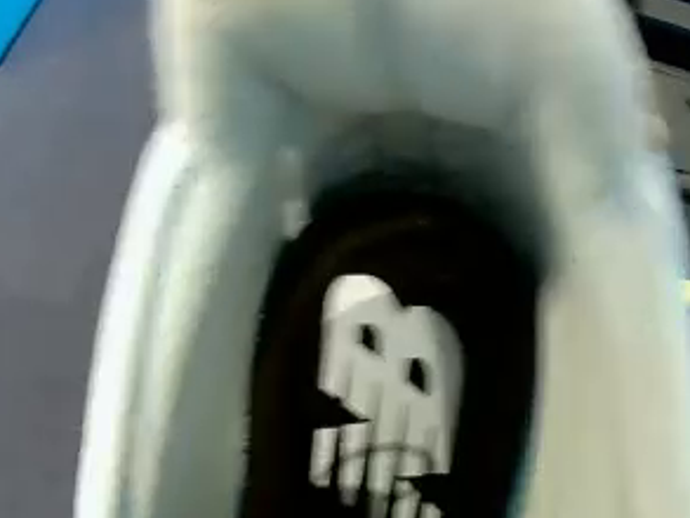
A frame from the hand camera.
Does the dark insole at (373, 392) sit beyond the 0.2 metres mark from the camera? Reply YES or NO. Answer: NO
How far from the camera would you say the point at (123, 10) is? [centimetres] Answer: I'd estimate 23.3 centimetres.
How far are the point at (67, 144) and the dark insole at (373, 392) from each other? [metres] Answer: roughly 0.190 metres
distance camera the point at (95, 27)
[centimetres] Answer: Roughly 23.4 centimetres from the viewpoint.
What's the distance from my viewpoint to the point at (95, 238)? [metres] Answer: It's 0.177 metres away.
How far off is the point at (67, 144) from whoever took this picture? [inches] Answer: 7.9 inches or so.
